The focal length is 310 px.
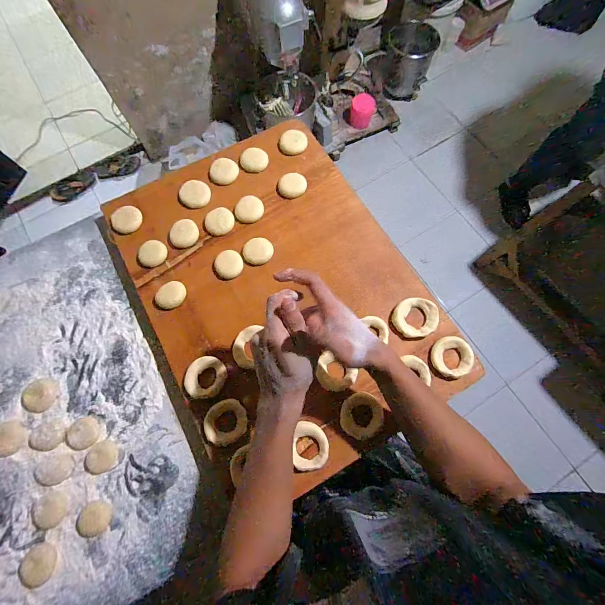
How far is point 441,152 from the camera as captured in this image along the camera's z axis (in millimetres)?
1596

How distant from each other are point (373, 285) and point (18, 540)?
2.187 feet

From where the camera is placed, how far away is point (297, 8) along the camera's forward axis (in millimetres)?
1113

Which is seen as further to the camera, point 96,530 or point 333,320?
point 96,530

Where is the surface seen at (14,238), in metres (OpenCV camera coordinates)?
(-1.514, -0.337, 1.622)

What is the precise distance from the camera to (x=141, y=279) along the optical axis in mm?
540

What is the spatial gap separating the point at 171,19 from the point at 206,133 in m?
0.47

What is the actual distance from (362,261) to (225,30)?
1588mm

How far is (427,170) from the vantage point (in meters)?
1.68

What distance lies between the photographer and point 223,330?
0.52 meters

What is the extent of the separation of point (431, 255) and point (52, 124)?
2.34 m

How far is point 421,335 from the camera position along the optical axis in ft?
1.59

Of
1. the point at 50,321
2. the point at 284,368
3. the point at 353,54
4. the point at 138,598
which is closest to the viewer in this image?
the point at 284,368

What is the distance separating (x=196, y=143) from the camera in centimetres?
160.9

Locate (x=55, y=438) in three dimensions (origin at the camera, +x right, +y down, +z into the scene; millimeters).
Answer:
(-397, 219, 495)

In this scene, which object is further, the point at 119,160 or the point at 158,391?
the point at 119,160

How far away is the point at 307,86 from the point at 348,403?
1.53 meters

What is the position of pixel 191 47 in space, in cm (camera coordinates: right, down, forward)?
(-52.2, -120.0, 145.3)

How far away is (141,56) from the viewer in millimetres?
1382

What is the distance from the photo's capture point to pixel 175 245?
1.836 ft

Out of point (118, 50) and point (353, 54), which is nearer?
point (118, 50)

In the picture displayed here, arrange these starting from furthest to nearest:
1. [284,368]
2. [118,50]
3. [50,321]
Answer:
1. [118,50]
2. [50,321]
3. [284,368]

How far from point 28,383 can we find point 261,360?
0.46 meters
